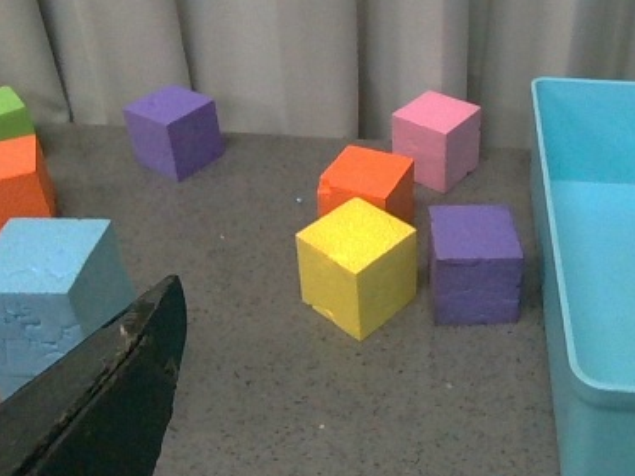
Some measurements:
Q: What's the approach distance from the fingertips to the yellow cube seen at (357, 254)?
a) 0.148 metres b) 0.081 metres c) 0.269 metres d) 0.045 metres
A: c) 0.269 metres
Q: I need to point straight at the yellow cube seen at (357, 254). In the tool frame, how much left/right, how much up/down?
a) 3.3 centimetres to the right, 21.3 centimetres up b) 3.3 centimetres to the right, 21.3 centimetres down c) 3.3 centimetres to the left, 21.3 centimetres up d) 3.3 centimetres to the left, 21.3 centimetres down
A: d) 3.3 centimetres to the left, 21.3 centimetres down
